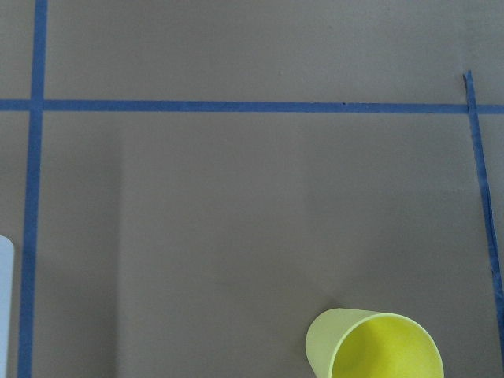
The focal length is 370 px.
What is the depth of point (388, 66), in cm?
35.5
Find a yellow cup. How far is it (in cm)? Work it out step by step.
Pixel: (399, 353)
Edge pixels: (305, 343), (434, 343)
Apparent size = 434 - 305 = 129 px
Physical size ≈ 9.5 cm
Distance from the camera = focal length × physical size / apparent size = 370 × 9.5 / 129 = 27.2 cm
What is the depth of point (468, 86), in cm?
36.6
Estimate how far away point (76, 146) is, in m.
0.297
